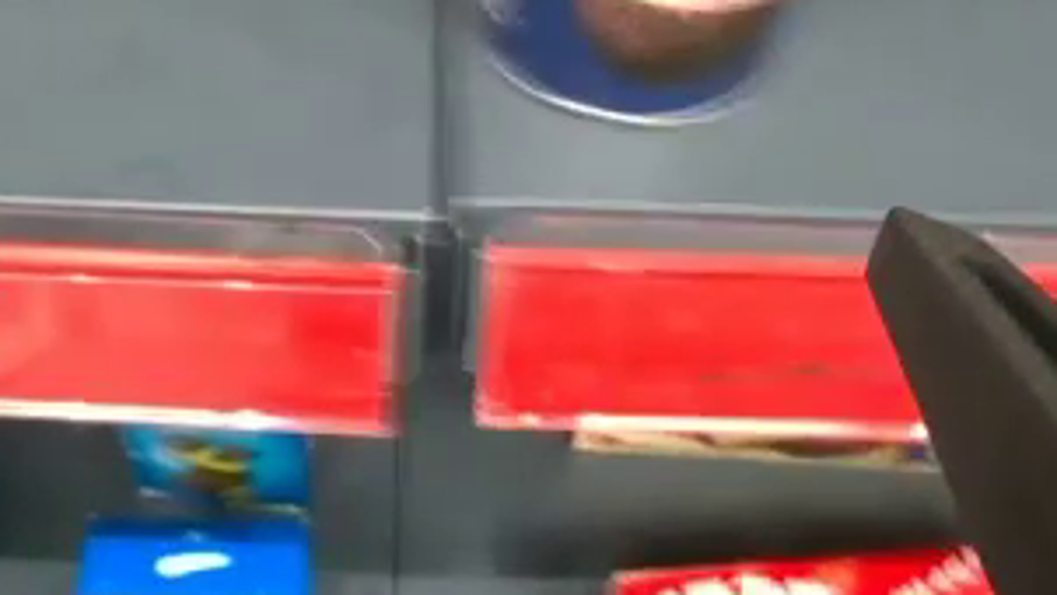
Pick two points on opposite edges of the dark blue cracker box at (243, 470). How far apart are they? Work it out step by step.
Actual size ~ 8.8 cm
Endpoints: (136, 465), (307, 473)
Size in the image = sqrt((307 - 136)**2 + (473 - 465)**2) = 171 px
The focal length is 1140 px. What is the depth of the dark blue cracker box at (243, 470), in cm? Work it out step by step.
Depth = focal length * actual size / size in the image = 1140 * 8.8 / 171 = 58.7 cm
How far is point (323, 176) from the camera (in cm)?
24.9
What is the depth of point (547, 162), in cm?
25.4
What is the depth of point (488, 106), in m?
0.263
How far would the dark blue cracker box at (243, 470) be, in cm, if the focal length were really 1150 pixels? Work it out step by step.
Depth = focal length * actual size / size in the image = 1150 * 8.8 / 171 = 59.2 cm
